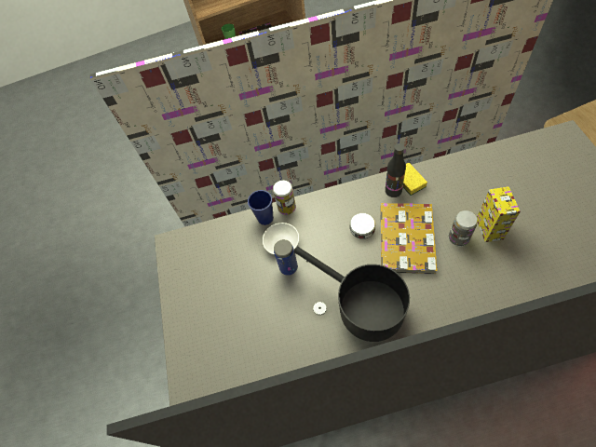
Would you say the bowl near (279, 234) lies more than 3 m from where the camera is? Return JSON.
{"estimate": false}
How far away from the viewer does the book near (408, 237) sit? (Unit: metres) Return JSON.
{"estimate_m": 1.41}
How far is the can near (284, 197) from where the picture was taken? (Unit: metres) Return JSON.
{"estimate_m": 1.44}
Distance of the book near (408, 237) relative to the can near (284, 197)? (Unit: metres) Return JSON.
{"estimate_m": 0.42}
What distance separates the cup near (259, 203) from the bowl near (279, 234)? (Unit: metres) Return JSON.
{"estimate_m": 0.13}
